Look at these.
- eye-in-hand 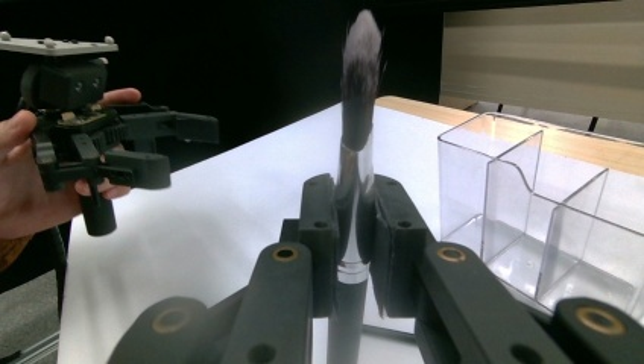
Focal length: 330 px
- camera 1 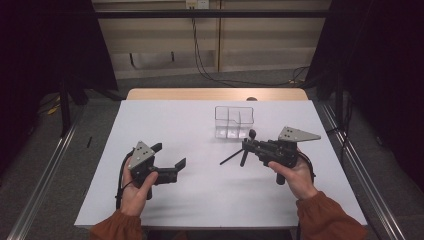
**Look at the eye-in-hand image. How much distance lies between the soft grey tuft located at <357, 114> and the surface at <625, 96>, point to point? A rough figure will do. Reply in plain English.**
Straight-line distance, the soft grey tuft located at <357, 114> to the surface at <625, 96>: 1520 millimetres.

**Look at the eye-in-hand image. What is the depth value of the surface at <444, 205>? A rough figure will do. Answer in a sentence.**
In camera coordinates, the surface at <444, 205> has a depth of 261 millimetres.

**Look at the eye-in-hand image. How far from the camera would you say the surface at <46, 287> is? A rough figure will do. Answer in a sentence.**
The estimated depth of the surface at <46, 287> from the camera is 1394 millimetres.

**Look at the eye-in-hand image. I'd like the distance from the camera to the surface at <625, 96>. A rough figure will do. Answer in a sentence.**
The camera sees the surface at <625, 96> at a depth of 1139 millimetres.

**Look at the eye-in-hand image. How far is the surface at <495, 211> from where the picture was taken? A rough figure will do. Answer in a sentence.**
Seen from the camera, the surface at <495, 211> lies at a depth of 217 millimetres.

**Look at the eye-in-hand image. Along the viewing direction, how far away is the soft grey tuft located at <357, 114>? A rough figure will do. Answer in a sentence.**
The estimated depth of the soft grey tuft located at <357, 114> from the camera is 73 millimetres.

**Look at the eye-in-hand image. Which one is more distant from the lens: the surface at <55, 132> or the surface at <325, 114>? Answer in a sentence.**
Of the surface at <55, 132> and the surface at <325, 114>, the camera is farther from the surface at <325, 114>.

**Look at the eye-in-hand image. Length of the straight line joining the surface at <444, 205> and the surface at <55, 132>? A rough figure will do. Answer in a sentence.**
The actual distance between the surface at <444, 205> and the surface at <55, 132> is close to 297 millimetres.

